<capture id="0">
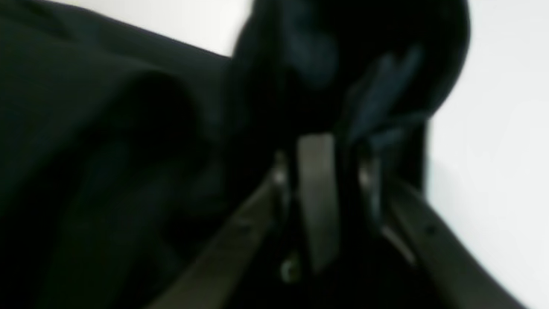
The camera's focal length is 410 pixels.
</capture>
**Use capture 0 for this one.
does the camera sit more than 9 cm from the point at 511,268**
Yes

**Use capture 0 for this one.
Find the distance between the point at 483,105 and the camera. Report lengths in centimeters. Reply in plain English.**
Looks like 20.1 cm.

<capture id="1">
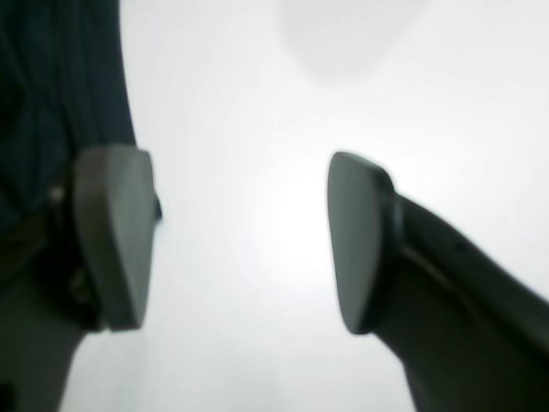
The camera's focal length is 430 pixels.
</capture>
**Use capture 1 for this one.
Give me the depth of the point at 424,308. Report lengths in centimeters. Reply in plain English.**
7.7 cm.

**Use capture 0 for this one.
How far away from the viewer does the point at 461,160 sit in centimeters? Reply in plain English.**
Looks like 19.3 cm.

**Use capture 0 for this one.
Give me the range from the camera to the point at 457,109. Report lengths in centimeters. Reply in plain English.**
The point at 457,109 sits about 20.3 cm away.

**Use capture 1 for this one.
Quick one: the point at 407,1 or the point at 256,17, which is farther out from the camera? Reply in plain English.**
It would be the point at 407,1.

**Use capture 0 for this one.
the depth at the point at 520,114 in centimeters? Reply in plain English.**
Approximately 19.7 cm.

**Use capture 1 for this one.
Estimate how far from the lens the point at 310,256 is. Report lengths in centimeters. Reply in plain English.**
Roughly 19.7 cm.

